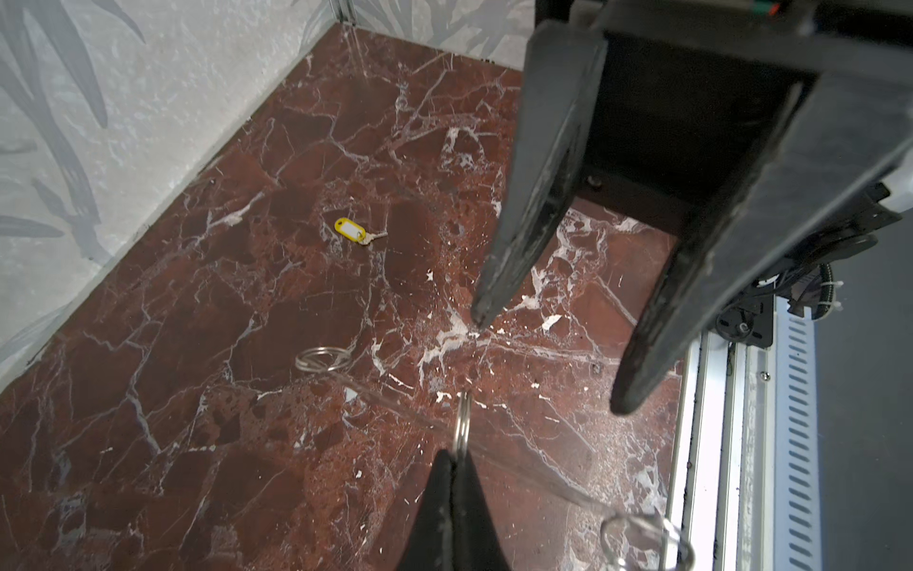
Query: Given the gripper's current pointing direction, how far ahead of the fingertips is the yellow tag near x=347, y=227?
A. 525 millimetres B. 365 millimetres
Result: B
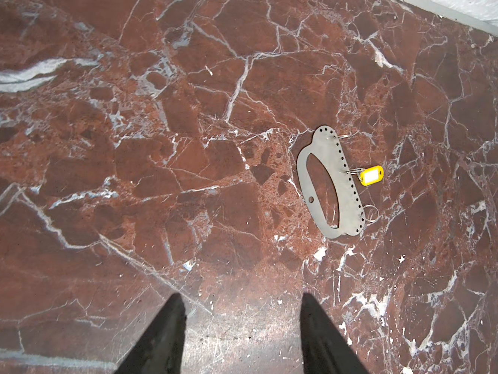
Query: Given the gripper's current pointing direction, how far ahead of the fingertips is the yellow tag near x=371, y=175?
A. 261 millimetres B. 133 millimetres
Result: A
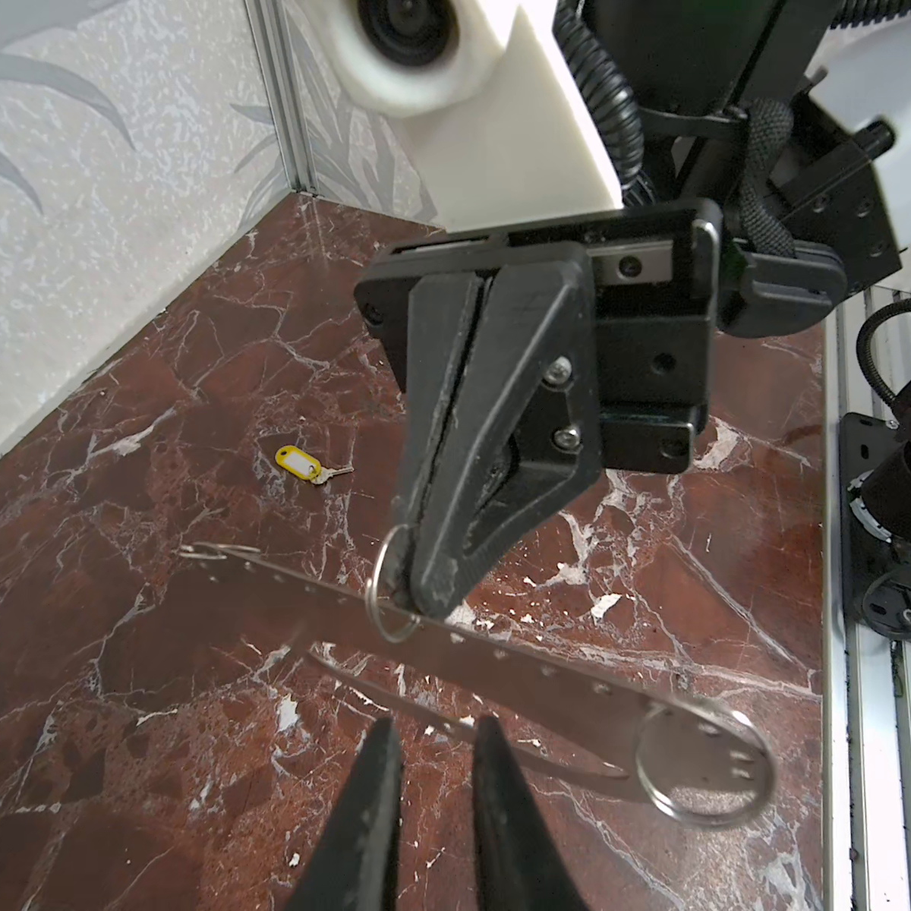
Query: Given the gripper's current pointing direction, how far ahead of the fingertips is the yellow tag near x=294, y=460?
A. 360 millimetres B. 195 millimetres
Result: A
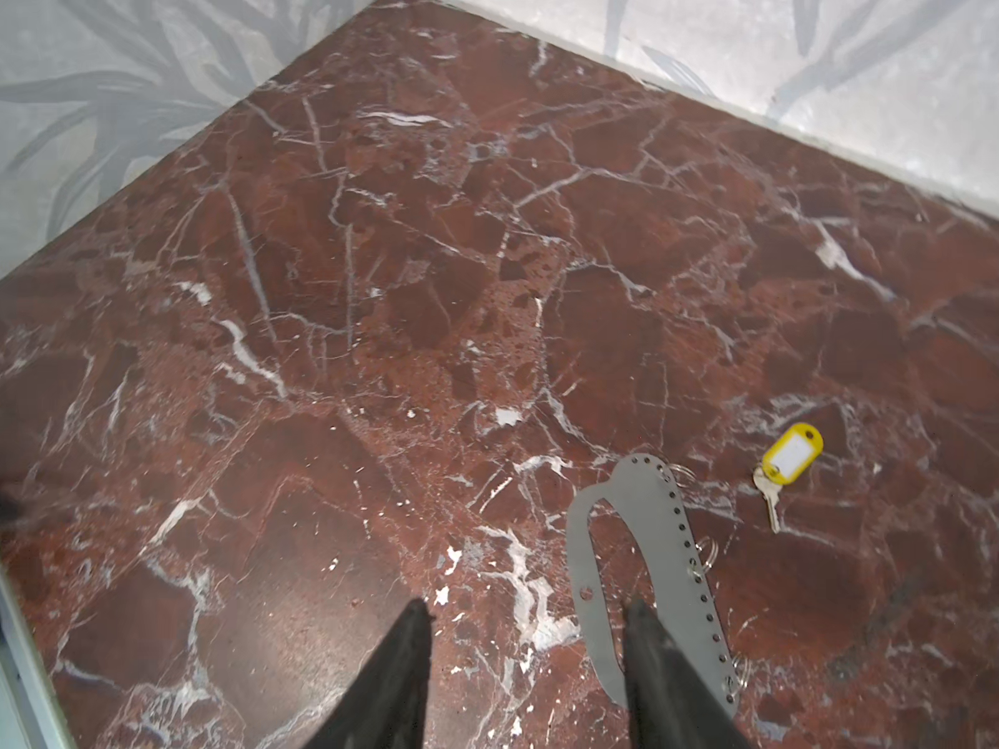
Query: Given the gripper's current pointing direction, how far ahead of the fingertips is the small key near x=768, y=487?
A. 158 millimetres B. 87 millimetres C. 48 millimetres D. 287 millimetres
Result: A
